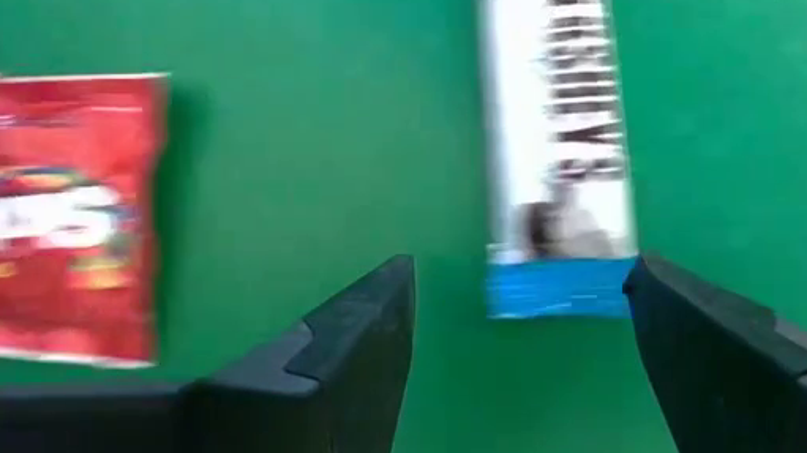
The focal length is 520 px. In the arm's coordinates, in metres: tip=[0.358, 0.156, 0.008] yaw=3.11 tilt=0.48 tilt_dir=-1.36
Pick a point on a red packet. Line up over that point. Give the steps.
Red packet: at (62, 131)
Where the gripper would land: (529, 270)
Gap right in the picture ≈ -0.114 m
Gap up in the picture ≈ 0.032 m
Picture right, in the arm's axes = (cos(yaw), sin(yaw)) = (cos(3.11), sin(3.11)) = (-1.000, 0.032)
Picture up, in the arm's axes = (-sin(yaw), cos(yaw)) = (-0.032, -1.000)
Move = gap right × picture right + gap up × picture up = -0.114 × (-1.000, 0.032) + 0.032 × (-0.032, -1.000) = (0.113, -0.036) m
Target = tip + move = (0.358, 0.156) + (0.113, -0.036) = (0.471, 0.120) m
Length of the move = √(0.113² + (-0.036)²) = 0.119 m
Lined up to begin with (within 0.02 m)? 0.119 ≥ 0.02, so no
